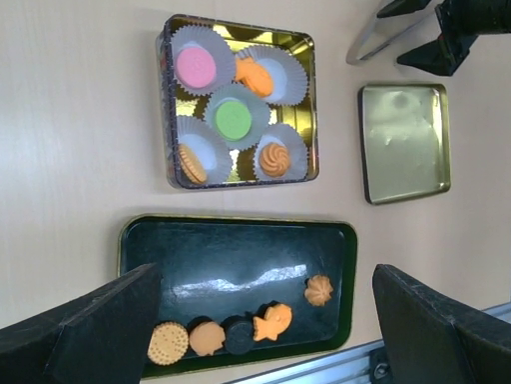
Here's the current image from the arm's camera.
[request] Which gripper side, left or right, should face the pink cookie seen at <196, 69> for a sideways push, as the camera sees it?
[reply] left
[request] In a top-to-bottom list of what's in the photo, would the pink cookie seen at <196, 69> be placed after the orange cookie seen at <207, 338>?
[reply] no
